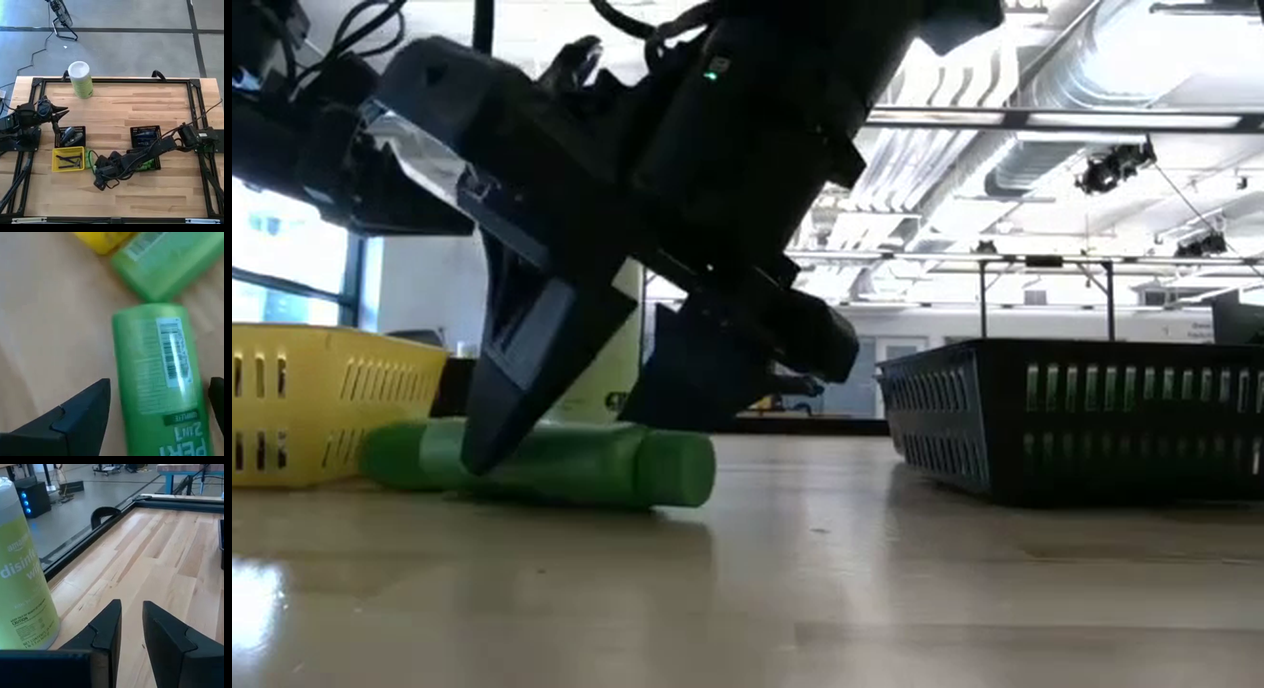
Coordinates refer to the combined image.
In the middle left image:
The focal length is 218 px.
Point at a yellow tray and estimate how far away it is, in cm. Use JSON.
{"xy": [100, 237], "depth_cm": 11.5}
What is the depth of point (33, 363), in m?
0.135
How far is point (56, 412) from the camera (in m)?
0.068
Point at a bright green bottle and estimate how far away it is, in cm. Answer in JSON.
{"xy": [156, 348], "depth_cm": 9.3}
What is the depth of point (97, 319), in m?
0.132
